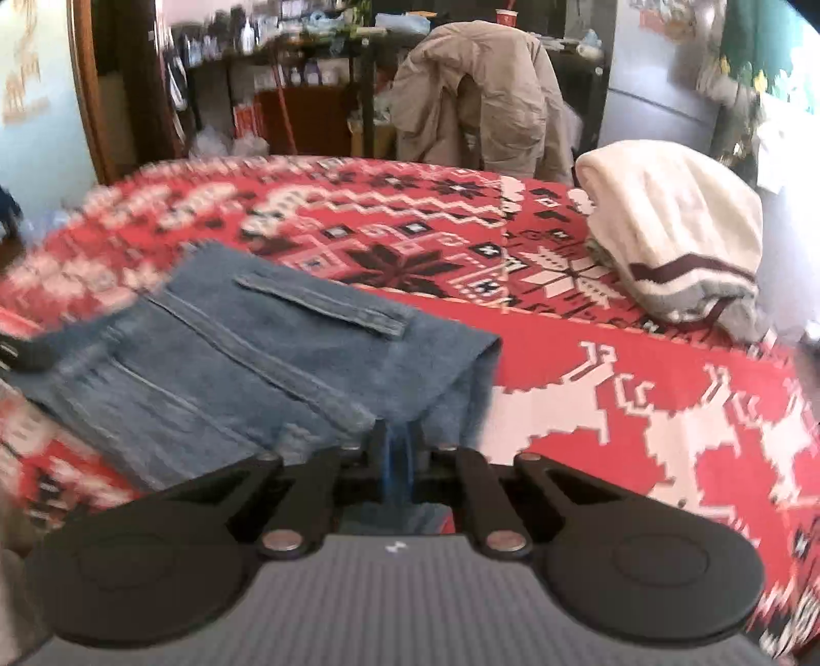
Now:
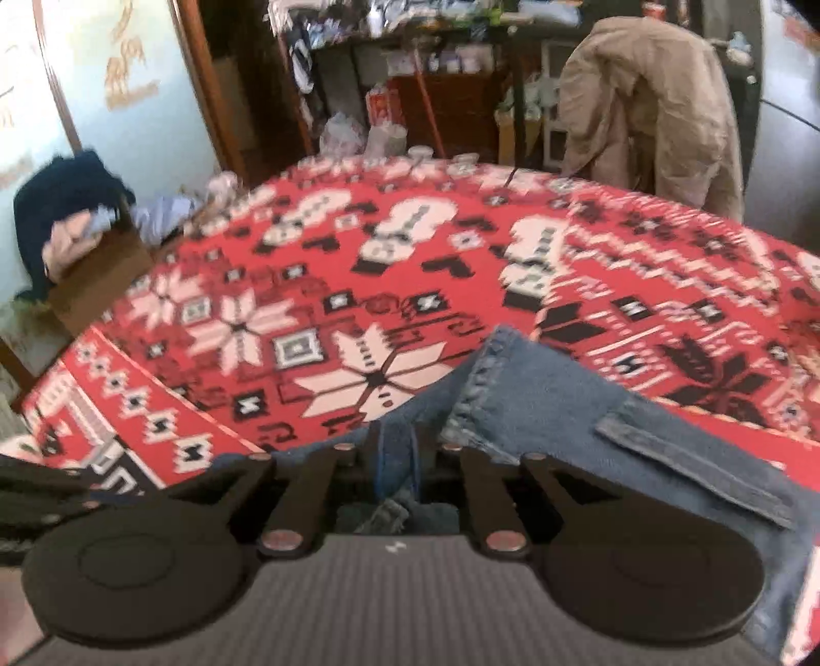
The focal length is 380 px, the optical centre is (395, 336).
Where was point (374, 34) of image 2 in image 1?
[246, 50]
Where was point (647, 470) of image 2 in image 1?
[264, 298]
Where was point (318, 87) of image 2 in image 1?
[192, 103]
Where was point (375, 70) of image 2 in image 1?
[244, 85]
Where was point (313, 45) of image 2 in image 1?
[191, 62]
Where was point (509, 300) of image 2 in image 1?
[241, 237]
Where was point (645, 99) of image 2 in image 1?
[472, 94]
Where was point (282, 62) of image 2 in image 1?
[160, 80]
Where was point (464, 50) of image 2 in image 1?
[324, 63]
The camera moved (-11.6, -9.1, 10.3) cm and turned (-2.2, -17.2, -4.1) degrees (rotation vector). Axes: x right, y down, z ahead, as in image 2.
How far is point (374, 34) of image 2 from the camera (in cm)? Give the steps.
Match in image 1: (246, 50)
Lens distortion: too large to triangulate
Depth by eye ≈ 142.4 cm
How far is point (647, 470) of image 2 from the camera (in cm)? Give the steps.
Match in image 1: (264, 298)
Lens distortion: too large to triangulate
Depth by eye ≈ 12.8 cm
